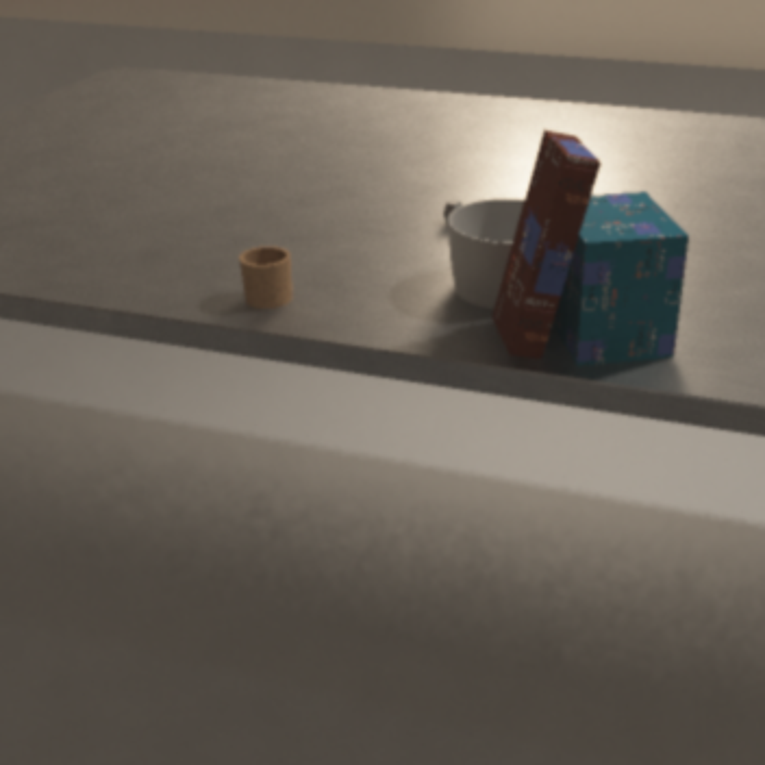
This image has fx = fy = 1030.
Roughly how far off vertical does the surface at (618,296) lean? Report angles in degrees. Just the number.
0
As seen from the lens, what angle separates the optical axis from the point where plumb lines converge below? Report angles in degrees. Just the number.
60
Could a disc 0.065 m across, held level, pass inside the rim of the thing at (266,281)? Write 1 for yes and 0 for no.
0
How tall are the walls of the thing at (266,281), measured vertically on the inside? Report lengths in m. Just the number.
0.042
